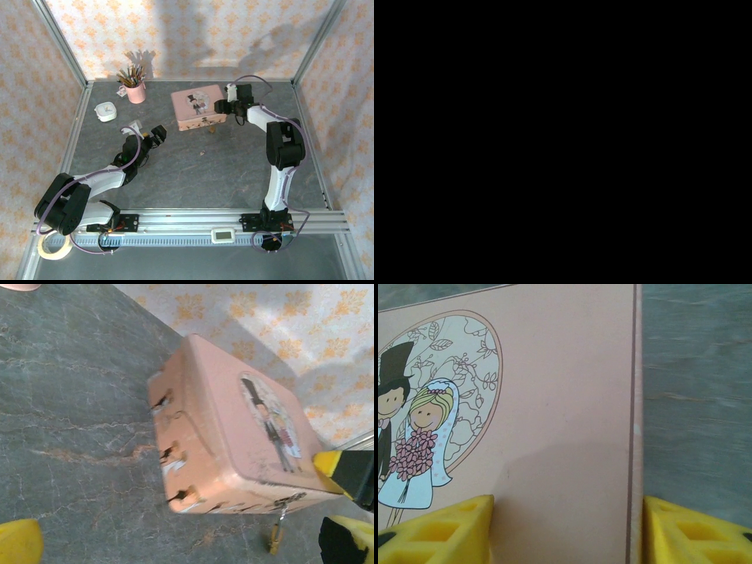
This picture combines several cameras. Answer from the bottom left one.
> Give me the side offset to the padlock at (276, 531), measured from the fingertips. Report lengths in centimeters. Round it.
Right 12 centimetres.
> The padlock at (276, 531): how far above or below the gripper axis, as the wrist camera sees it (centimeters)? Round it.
Down 20 centimetres.
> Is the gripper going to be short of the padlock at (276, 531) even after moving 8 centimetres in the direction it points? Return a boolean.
True
